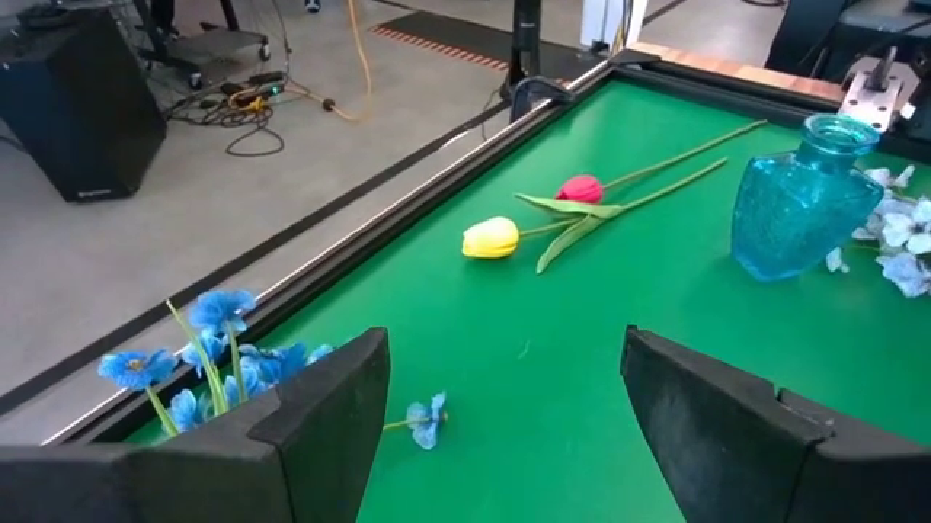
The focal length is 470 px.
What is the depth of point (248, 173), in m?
2.041
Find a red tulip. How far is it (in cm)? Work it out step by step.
Position in the image: (584, 189)
Edge pixels: (562, 186), (602, 191)
Apparent size = √((602 − 562)² + (191 − 186)²) = 40 px
Actual size ≈ 3.9 cm
Distance from the camera = focal length × actual size ÷ apparent size = 470 × 3.9 ÷ 40 = 45.8 cm
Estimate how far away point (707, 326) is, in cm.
35.8
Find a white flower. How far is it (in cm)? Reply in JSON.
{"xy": [906, 227], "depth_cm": 36.9}
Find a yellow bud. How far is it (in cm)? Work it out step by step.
Position in the image: (492, 237)
Edge pixels: (464, 237), (518, 237)
Apparent size = 518 − 464 = 54 px
Actual size ≈ 4.5 cm
Distance from the camera = focal length × actual size ÷ apparent size = 470 × 4.5 ÷ 54 = 39.2 cm
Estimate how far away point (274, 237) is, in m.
1.731
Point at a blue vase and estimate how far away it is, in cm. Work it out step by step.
Position in the image: (809, 196)
Edge pixels: (772, 154), (844, 242)
Apparent size = √((844 − 772)² + (242 − 154)²) = 114 px
Actual size ≈ 8.5 cm
Distance from the camera = focal length × actual size ÷ apparent size = 470 × 8.5 ÷ 114 = 35.0 cm
